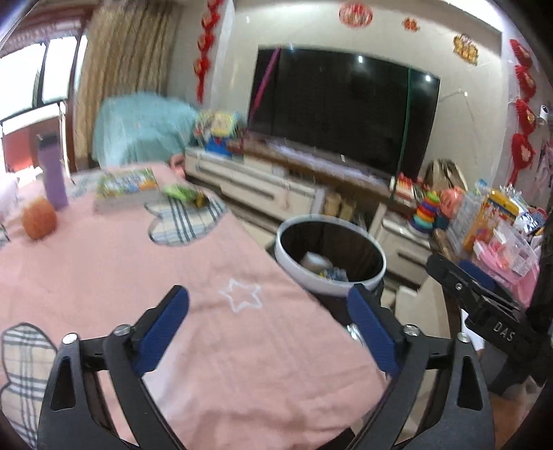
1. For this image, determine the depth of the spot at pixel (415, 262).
920 mm
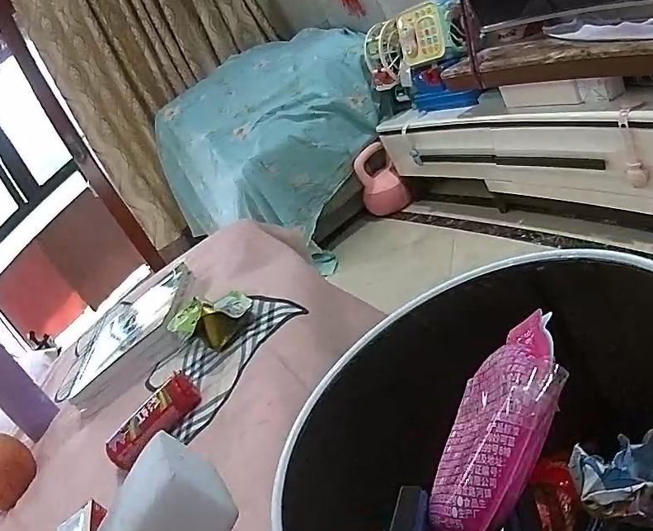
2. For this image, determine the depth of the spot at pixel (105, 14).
2158 mm
